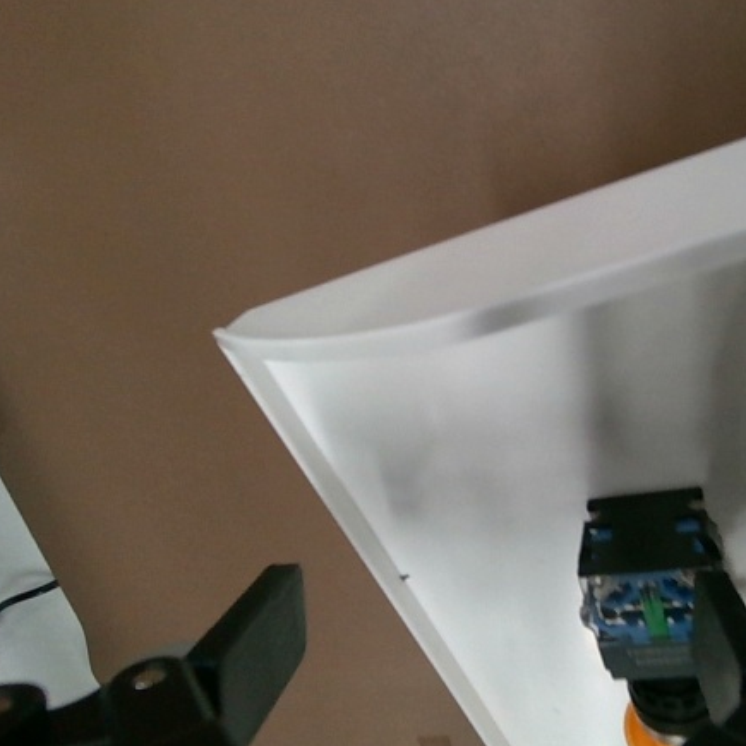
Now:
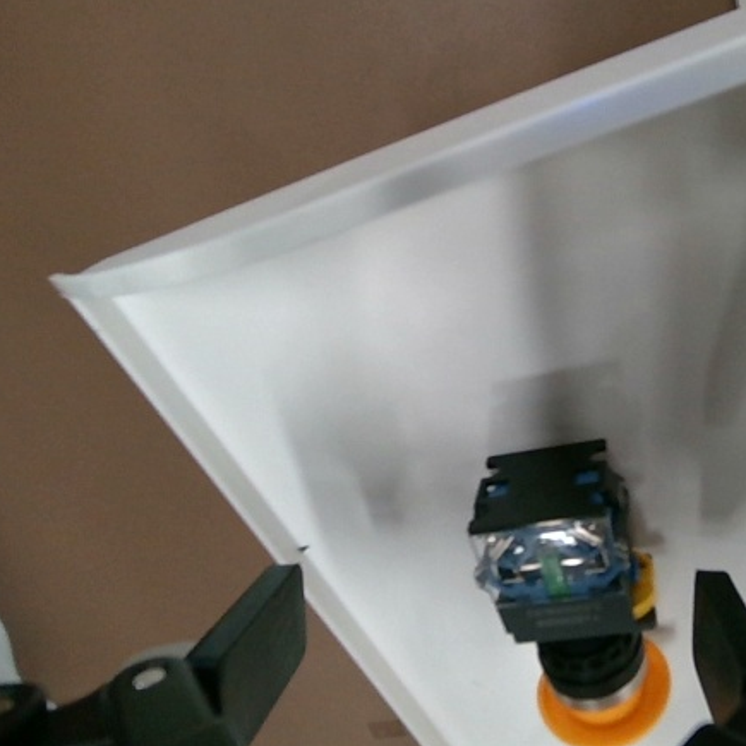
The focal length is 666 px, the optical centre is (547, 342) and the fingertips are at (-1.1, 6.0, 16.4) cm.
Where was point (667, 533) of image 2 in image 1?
out of view
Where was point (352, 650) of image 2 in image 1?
[442, 674]
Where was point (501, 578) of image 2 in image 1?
[604, 618]
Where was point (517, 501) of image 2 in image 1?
[622, 546]
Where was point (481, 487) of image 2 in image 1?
[584, 531]
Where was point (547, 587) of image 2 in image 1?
[649, 628]
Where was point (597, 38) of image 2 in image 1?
[673, 84]
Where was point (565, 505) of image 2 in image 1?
[669, 553]
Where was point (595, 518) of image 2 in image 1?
[699, 567]
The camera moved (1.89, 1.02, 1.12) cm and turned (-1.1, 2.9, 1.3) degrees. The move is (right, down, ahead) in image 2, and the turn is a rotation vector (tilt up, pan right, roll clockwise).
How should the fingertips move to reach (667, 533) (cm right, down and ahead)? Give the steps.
Match in image 1: out of view, so can't triangulate
Estimated depth ~ 18.9 cm
Right of the camera = (x - centre x) * depth / focal length = (667 - 547) * 18.9 / 666 = 3.4 cm
Down from the camera = (y - centre y) * depth / focal length = (533 - 342) * 18.9 / 666 = 5.4 cm
From the fingertips = (right, down, depth) - fingertips = (3.4, 5.4, 18.9) - (-1.1, 6.0, 16.4) = (4.5, -0.6, 2.5) cm
Between the fingers? no
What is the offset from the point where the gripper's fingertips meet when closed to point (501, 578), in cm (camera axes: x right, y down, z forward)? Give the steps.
Match in image 1: (604, 618)
Lens distortion: small
With the camera's turn undone = (604, 618) rotated by (1.1, -2.9, -1.3) degrees = (576, 601)
Disparity in x = 576 - 501 = 75 px
Pixels from centre = 576 - 547 = 29 px
Depth = (focal length * move right - pixels from centre * move ahead) / disparity = (666 * 1.89 - 29 * 1.12) / 75 = (1258.74 - 32.48) / 75 = 1226.26 / 75 = 16.4 cm
Right of the camera = (x - centre x) * depth / focal length = (501 - 547) * 16.4 / 666 = -1.1 cm
Down from the camera = (y - centre y) * depth / focal length = (578 - 342) * 16.4 / 666 = 5.8 cm
From the fingertips = (right, down, depth) - fingertips = (-1.1, 5.8, 16.4) - (-1.1, 6.0, 16.4) = (0.0, -0.2, 0.0) cm
Between the fingers? yes
